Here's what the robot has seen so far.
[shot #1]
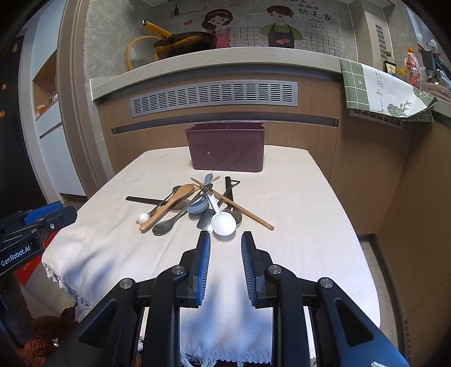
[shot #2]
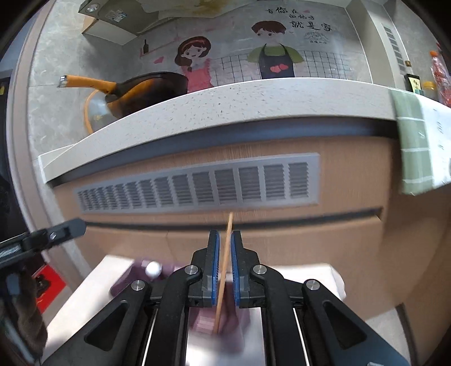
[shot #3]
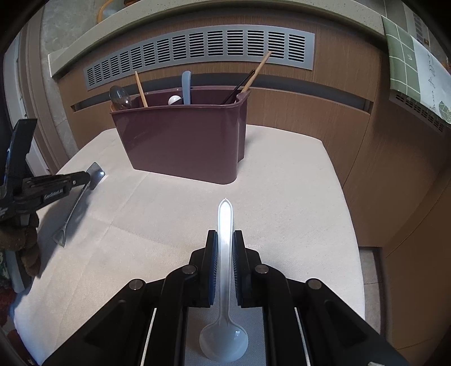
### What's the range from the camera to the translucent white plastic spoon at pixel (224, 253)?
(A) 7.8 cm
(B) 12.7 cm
(B)

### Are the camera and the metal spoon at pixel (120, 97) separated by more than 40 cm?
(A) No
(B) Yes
(A)

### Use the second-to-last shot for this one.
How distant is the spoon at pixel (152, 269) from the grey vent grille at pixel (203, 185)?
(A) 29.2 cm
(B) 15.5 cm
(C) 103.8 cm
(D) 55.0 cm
(B)

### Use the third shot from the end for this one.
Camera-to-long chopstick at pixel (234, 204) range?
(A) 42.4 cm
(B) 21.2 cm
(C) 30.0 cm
(C)

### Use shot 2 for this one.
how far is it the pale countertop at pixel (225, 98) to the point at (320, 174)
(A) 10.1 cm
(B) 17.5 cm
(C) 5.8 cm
(B)

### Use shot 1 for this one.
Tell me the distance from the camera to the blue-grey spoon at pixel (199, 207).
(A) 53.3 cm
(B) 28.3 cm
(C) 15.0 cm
(B)

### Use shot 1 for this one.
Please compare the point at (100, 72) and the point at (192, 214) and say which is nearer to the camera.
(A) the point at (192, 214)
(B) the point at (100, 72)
(A)

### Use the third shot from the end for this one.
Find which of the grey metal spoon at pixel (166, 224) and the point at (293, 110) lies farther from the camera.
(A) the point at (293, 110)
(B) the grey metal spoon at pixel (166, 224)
(A)

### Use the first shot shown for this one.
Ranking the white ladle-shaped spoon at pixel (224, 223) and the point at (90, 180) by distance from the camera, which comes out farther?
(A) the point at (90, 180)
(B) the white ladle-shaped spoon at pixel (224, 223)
(A)

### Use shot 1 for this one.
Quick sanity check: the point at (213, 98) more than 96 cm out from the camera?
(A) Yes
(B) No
(B)

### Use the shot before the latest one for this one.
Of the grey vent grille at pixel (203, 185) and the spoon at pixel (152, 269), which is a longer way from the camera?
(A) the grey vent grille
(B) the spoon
(A)

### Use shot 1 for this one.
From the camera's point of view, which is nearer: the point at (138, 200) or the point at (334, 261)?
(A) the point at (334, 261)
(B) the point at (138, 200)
(A)

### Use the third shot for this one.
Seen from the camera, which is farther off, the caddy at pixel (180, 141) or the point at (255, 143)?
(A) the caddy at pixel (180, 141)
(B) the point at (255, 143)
(B)

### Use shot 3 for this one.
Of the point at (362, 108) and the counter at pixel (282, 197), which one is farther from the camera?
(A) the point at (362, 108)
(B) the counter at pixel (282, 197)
(A)

